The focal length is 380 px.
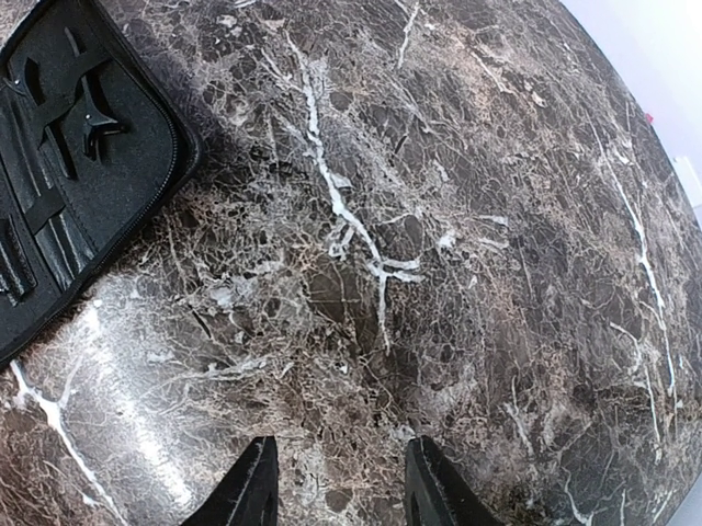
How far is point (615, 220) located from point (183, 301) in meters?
0.33

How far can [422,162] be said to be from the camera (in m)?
0.23

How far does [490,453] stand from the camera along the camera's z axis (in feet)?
0.68

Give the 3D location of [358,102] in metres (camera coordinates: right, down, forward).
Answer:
(0.011, -0.108, 0.235)

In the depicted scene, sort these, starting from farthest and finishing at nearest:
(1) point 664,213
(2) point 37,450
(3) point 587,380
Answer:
1. (1) point 664,213
2. (3) point 587,380
3. (2) point 37,450

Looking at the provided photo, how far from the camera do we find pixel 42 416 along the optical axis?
16.4 cm

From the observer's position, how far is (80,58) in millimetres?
167

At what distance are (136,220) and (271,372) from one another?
10.7 cm

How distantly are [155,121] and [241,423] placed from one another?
0.17 m

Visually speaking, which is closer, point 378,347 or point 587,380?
point 378,347

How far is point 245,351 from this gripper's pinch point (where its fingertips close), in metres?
0.12

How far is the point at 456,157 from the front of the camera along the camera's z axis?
240 mm

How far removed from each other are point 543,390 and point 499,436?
0.04m

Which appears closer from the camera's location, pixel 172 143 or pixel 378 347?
pixel 172 143

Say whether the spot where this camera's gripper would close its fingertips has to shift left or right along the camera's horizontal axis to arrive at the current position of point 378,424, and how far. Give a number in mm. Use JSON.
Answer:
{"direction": "right", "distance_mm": 21}

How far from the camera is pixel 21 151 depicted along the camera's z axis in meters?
0.18

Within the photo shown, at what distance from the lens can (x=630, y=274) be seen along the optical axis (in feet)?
0.84

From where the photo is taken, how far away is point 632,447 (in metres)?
0.23

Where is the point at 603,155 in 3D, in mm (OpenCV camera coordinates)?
(237, -98, 273)

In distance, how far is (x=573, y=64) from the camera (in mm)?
291

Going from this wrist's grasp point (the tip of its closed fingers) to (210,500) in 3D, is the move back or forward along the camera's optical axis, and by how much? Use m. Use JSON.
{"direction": "back", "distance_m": 0.031}

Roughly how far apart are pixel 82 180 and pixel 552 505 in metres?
0.38

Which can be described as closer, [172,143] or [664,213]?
[172,143]

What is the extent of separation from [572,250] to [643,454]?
0.20 metres

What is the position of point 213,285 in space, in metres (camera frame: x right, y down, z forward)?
(-0.070, 0.012, 0.199)

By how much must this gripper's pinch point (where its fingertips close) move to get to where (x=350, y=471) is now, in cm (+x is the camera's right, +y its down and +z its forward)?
(0.5, 6.7, 9.9)

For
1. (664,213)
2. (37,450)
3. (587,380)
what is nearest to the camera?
(37,450)
